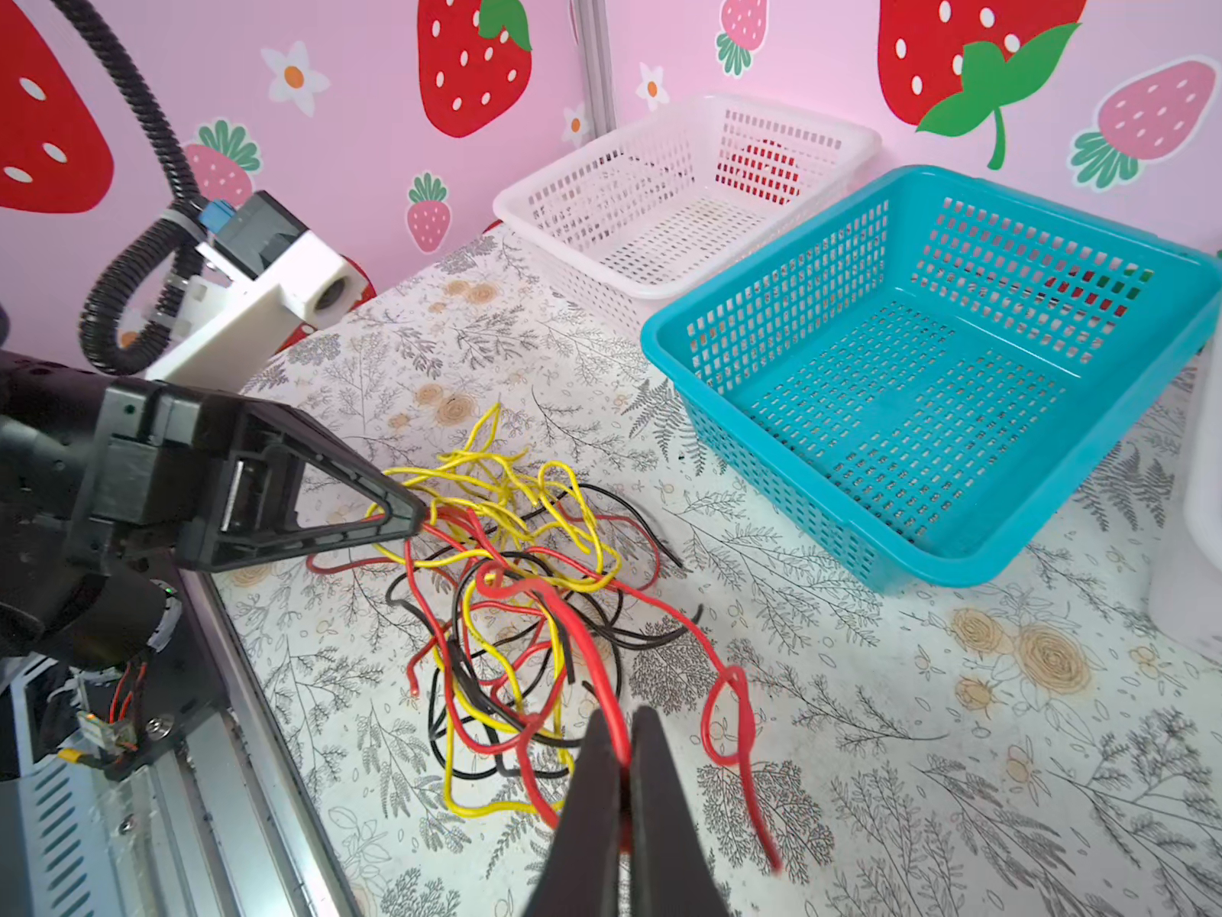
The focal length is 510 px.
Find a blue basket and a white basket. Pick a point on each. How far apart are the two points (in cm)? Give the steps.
Blue basket: pixel (922, 361), depth ≈ 47.2 cm
White basket: pixel (699, 183), depth ≈ 69.5 cm
Gap across the image ≈ 31.3 cm
Depth gap = 69.5 - 47.2 = 22.3 cm
Straight-line distance = √(gap across the image² + depth gap²) = √(31.3² + 22.3²) = 38.4 cm
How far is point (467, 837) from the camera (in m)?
0.29
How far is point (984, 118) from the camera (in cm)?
49.6
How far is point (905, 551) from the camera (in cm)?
25.4
